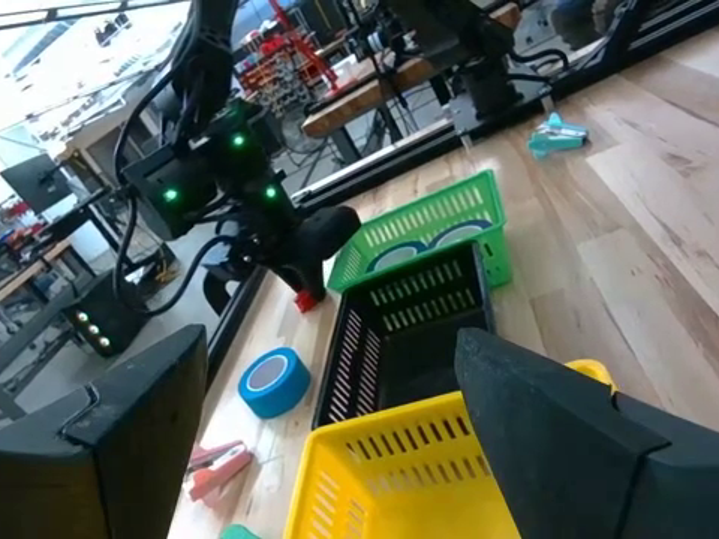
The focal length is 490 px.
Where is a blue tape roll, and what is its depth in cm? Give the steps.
Location: (274, 384)
Endpoints: (250, 407), (298, 360)
Span in the image = √((298 − 250)² + (407 − 360)²) = 67 px
Real span ≈ 5.6 cm
Depth = focal length × real span ÷ span in the image = 490 × 5.6 ÷ 67 = 41.0 cm
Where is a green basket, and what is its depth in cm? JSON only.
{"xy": [466, 202], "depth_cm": 45.4}
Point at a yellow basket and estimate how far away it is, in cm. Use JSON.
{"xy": [397, 481], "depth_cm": 27.3}
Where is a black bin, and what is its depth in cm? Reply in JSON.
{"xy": [406, 312], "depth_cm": 39.8}
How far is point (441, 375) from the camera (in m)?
0.340
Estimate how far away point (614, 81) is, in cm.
60.1
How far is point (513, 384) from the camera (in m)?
0.082
